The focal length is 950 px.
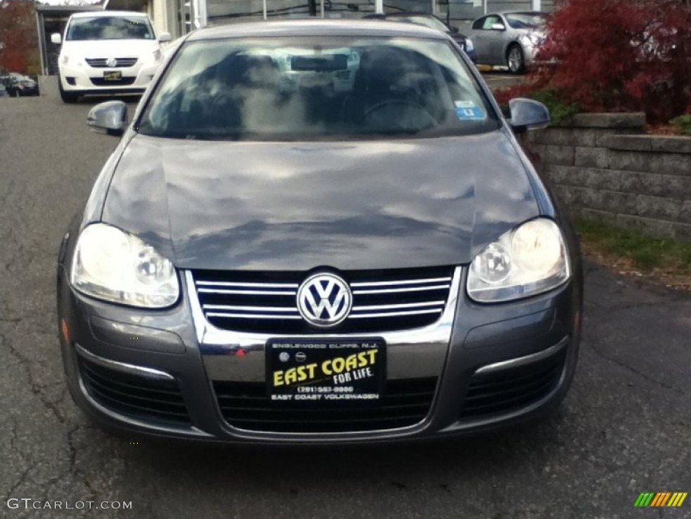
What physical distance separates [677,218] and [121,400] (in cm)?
425

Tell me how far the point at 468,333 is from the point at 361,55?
78.7 inches

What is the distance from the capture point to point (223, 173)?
11.5 ft

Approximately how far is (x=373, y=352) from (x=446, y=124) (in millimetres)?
1569

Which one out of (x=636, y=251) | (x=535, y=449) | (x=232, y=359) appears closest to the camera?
(x=232, y=359)

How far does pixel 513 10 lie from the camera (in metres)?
24.8

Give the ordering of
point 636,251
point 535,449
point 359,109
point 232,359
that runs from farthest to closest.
point 636,251 > point 359,109 > point 535,449 > point 232,359

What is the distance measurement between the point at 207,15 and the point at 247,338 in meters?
20.9

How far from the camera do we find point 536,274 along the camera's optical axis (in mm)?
3153

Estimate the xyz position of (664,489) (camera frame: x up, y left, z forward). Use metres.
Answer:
(-0.77, -1.08, 3.20)

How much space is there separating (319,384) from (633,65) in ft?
16.1

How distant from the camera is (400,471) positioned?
10.9 ft

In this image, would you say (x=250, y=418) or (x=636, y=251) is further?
(x=636, y=251)

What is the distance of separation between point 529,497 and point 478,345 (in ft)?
1.94

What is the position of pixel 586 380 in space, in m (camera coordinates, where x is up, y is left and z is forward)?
(-0.53, -1.05, 4.13)

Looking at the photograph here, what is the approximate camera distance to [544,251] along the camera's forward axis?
321cm

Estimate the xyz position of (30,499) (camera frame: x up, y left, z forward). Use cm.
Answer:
(-80, 105, 316)

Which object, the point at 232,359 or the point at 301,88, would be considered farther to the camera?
the point at 301,88

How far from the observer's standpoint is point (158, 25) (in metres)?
30.8

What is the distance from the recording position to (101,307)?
120 inches

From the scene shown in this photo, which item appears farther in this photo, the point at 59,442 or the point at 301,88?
the point at 301,88

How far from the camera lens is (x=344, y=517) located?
9.99 ft

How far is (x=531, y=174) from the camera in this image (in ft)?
11.8
